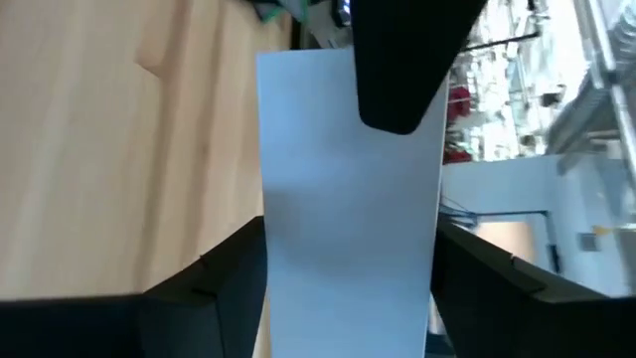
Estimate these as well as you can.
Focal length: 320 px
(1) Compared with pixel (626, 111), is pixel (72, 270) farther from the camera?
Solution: No.
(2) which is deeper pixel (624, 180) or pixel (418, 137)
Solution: pixel (624, 180)
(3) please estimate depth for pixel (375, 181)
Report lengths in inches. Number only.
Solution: 3.5
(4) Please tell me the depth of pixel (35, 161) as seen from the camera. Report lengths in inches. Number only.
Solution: 6.7
